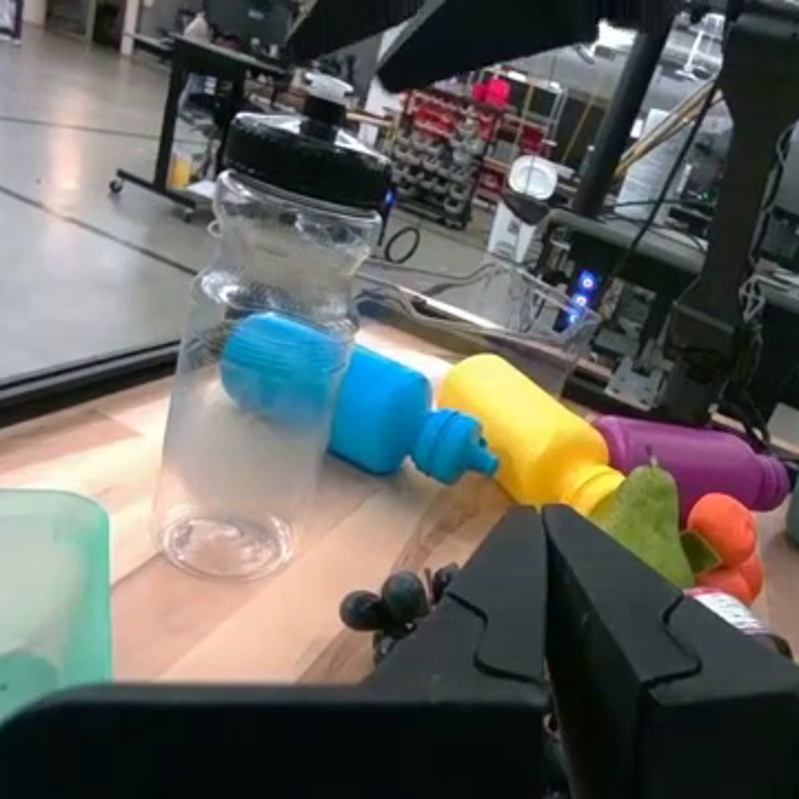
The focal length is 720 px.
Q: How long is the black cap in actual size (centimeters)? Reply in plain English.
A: Measured end to end, the black cap is approximately 7 centimeters.
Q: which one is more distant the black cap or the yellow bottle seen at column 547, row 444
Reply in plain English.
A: Of the black cap and the yellow bottle seen at column 547, row 444, the more distant from the viewpoint is the yellow bottle.
